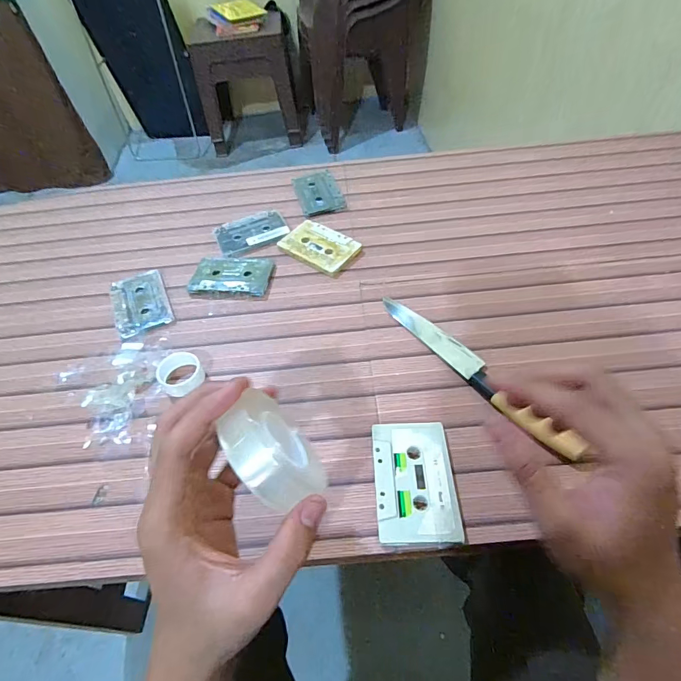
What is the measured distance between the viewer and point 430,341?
0.429 metres

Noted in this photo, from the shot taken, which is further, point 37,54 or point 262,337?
point 37,54

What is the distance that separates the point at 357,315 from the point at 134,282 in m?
0.293

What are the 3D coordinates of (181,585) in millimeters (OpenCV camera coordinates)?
(-82, 126, 209)

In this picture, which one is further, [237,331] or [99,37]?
[99,37]

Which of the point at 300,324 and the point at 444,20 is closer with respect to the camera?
the point at 300,324

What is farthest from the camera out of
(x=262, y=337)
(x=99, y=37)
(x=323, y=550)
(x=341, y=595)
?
(x=99, y=37)

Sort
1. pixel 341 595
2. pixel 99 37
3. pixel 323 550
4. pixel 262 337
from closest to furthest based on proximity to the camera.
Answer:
pixel 323 550 < pixel 262 337 < pixel 341 595 < pixel 99 37

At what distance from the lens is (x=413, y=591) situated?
88.8 centimetres

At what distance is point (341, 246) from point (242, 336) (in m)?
0.177

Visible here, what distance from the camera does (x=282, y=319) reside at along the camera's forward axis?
18.60 inches

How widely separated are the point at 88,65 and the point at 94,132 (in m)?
0.306

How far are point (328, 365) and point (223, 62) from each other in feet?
7.624

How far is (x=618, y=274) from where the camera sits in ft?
1.597

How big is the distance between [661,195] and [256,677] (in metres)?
0.735

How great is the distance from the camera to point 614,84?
84.2 cm

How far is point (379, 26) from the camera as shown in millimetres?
2026

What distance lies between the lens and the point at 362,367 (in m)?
0.421

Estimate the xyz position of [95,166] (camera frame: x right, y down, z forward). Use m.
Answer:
(-1.288, -0.912, 2.121)

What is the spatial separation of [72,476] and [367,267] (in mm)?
384

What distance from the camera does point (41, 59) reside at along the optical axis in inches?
70.47

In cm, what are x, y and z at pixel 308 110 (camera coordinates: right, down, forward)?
(-18.1, -129.6, 227.9)

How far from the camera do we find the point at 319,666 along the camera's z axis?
84.2 centimetres
